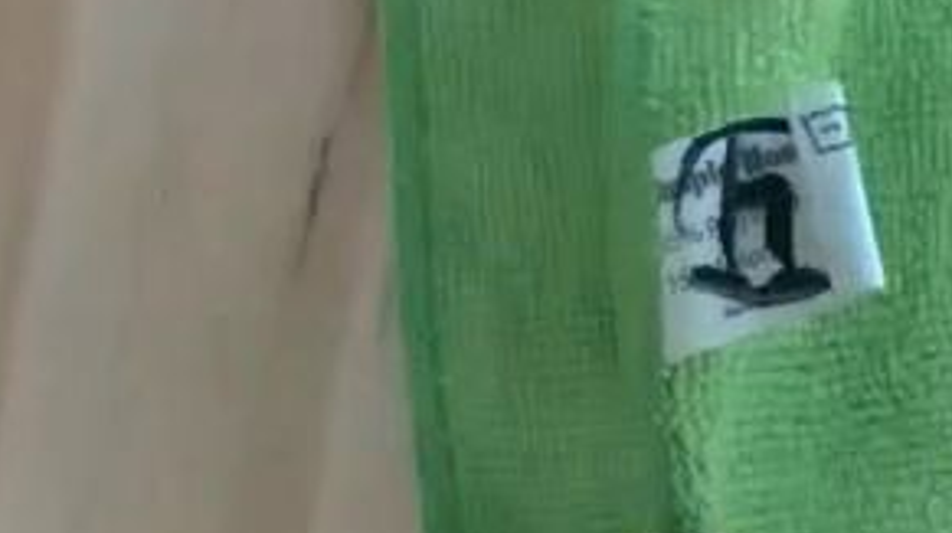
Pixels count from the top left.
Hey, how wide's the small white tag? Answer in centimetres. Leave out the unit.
2.6
